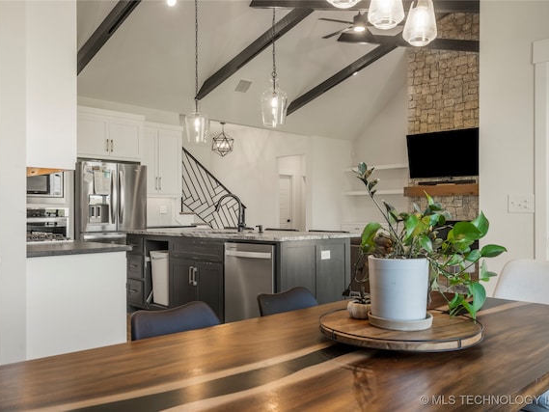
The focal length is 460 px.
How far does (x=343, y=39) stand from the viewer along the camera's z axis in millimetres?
5766

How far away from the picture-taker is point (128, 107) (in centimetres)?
689

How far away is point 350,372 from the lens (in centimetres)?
107

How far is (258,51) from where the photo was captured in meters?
6.45

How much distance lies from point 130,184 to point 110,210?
43 cm

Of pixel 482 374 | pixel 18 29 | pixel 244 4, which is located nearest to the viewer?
pixel 482 374

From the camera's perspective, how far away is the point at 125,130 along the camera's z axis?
6193 mm

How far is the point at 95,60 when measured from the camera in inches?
232

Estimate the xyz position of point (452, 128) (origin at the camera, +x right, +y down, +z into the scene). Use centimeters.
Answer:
(282, -123, 718)

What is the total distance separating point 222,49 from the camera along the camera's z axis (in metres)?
6.42

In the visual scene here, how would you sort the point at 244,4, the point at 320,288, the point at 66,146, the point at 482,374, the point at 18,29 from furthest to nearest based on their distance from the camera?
the point at 244,4
the point at 320,288
the point at 66,146
the point at 18,29
the point at 482,374

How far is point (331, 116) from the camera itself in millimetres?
8574

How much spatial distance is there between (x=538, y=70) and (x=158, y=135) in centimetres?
510

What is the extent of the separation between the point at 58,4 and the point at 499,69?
3.08m

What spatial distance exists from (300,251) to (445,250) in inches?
95.5

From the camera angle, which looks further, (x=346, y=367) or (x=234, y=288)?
(x=234, y=288)

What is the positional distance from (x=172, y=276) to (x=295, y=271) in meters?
1.57

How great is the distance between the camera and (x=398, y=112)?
858cm

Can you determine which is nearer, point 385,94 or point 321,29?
point 321,29

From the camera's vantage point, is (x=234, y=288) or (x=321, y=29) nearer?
(x=234, y=288)

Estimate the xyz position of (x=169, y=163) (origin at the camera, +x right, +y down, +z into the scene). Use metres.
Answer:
(-1.58, -0.64, 6.91)

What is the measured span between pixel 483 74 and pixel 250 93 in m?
4.56

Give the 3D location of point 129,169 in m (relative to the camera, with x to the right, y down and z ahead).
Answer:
(-1.85, -0.47, 5.90)
